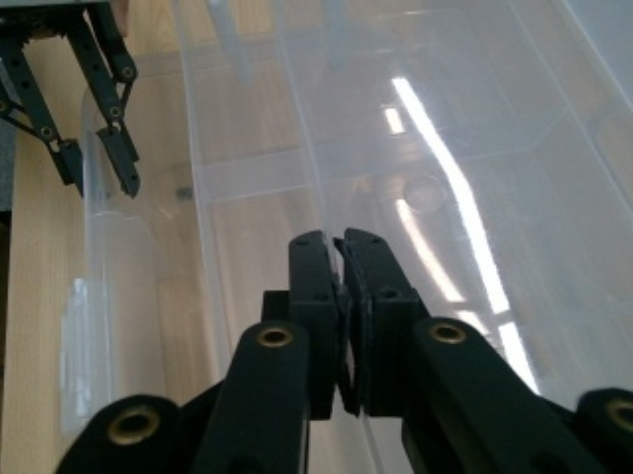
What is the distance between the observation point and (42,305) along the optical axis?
28.5 cm

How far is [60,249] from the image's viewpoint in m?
0.302

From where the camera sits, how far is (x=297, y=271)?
0.090 m

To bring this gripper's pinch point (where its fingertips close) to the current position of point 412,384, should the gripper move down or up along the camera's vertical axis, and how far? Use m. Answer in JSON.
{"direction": "down", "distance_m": 0.019}

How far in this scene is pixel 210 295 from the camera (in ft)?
0.968

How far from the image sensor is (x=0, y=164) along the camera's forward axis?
1.027 meters

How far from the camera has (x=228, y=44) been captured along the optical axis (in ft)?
1.281

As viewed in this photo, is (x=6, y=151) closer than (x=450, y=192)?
No

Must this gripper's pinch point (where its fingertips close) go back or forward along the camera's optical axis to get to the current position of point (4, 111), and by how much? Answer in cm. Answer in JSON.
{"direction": "forward", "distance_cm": 8.8}

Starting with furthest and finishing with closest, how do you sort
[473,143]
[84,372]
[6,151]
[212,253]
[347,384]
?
[6,151] > [473,143] > [212,253] > [84,372] > [347,384]

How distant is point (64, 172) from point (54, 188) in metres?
0.119

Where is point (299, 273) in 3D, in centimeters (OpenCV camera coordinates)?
(-0.4, 0.8, 8.9)

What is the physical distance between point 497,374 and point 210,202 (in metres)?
0.290

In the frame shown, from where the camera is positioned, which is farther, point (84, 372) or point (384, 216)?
point (384, 216)

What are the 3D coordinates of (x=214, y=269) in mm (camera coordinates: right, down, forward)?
(-73, 23, 304)

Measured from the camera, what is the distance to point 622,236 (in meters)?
0.328

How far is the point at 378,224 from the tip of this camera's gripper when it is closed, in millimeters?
207

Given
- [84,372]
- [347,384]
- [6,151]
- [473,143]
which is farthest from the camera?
[6,151]

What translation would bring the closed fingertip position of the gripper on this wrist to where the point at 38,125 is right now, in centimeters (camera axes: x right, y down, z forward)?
(-14.2, -6.2, 9.4)

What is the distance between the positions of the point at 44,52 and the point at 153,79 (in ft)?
0.343

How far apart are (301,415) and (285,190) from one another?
0.287m

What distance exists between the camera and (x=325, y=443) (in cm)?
26.4

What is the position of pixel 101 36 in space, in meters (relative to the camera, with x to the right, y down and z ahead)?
(-0.111, -0.104, 0.217)

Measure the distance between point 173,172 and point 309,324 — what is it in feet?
0.944

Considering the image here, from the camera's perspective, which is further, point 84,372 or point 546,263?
point 546,263

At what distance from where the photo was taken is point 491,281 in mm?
303

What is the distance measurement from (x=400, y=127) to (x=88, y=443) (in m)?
0.331
